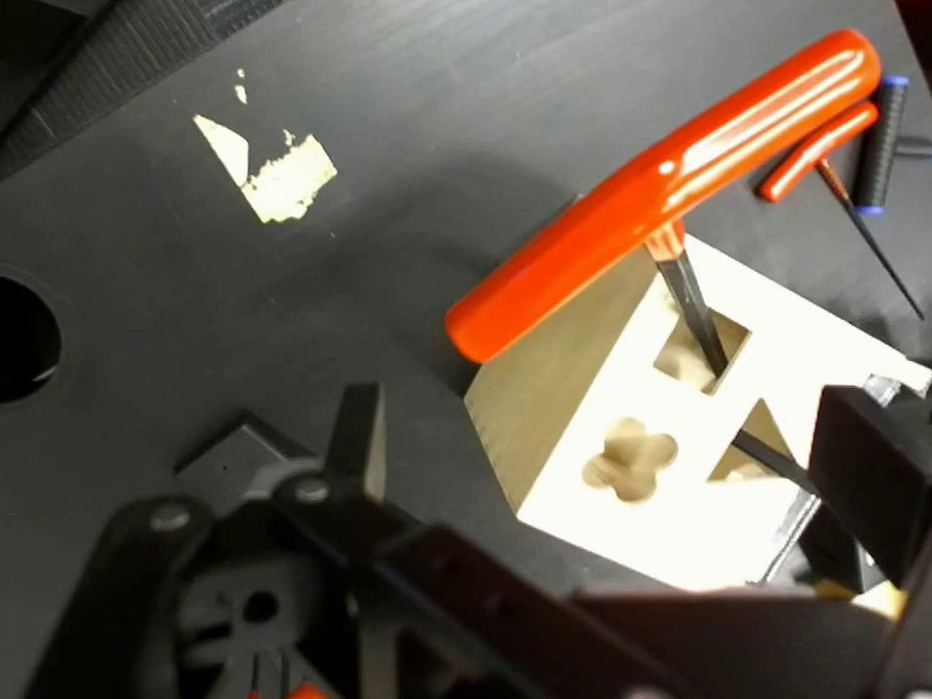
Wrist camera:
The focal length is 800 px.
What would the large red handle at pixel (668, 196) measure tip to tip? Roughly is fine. 5 inches.
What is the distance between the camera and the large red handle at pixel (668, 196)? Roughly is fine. 8 inches.
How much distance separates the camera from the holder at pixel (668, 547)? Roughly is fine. 14 inches.
